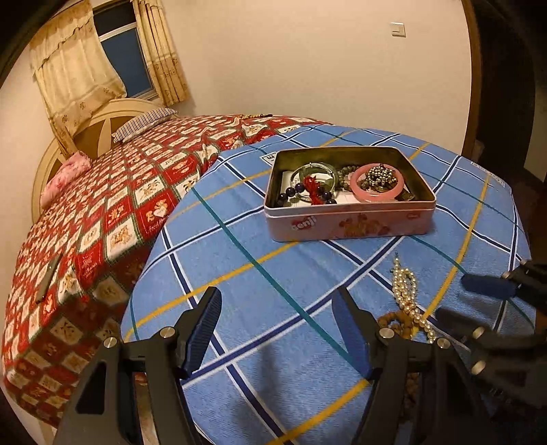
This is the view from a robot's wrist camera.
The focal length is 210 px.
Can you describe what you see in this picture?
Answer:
An open pink box of bangles and beaded jewellery sits on a table with a blue checked cloth, with more beads lying nearby, a bed with a red patterned cover behind, and black gripper fingers in the foreground.
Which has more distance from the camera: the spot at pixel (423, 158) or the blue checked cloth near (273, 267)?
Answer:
The spot at pixel (423, 158)
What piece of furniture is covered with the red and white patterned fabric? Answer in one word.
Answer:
Bed
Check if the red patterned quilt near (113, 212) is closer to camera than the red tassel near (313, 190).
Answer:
No
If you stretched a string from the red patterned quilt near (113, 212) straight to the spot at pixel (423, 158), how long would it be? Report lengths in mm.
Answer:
About 686 mm
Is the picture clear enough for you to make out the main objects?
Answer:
Yes, the scene is well lit and mostly sharp, though the dark shape at the right edge is blurry.
